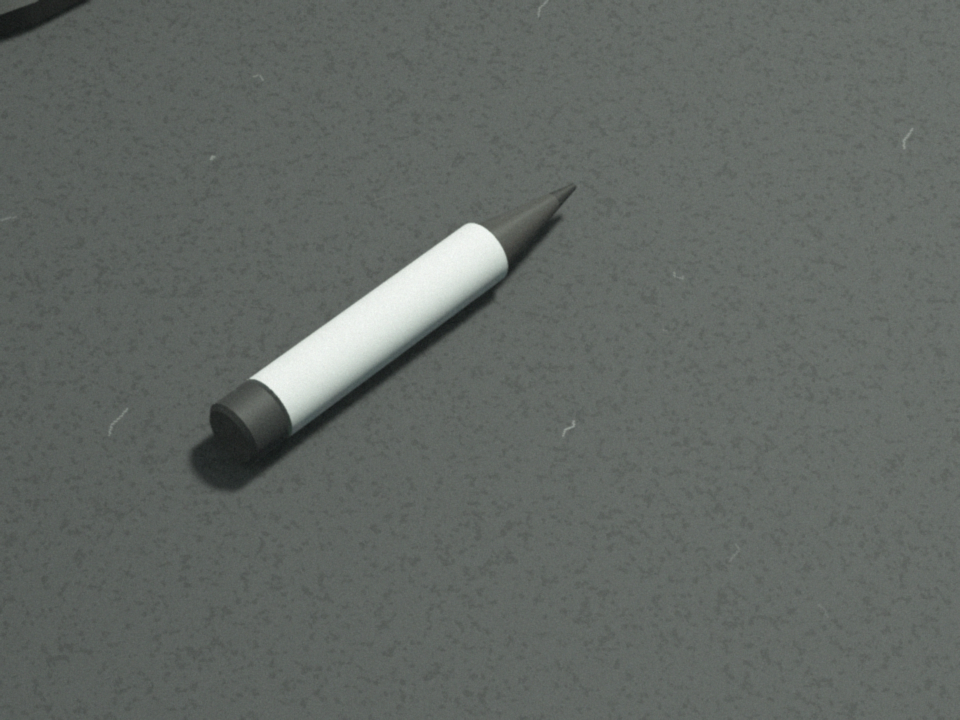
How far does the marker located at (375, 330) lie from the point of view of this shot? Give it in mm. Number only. 423
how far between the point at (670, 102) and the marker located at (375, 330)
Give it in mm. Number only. 106
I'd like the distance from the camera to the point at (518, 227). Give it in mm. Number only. 447
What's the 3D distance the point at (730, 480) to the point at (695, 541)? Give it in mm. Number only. 17
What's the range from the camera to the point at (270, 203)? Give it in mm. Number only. 460
